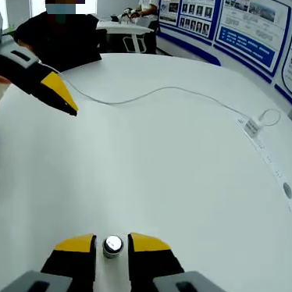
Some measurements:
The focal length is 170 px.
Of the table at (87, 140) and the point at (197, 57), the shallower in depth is the table at (87, 140).
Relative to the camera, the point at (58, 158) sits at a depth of 20.5 cm.
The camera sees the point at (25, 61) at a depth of 11.3 cm.
